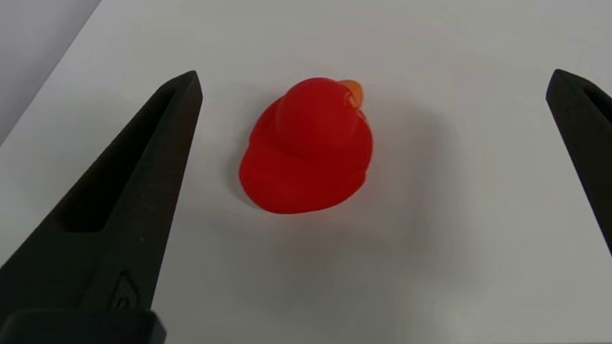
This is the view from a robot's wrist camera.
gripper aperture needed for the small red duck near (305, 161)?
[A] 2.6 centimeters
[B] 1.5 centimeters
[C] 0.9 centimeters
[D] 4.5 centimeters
D

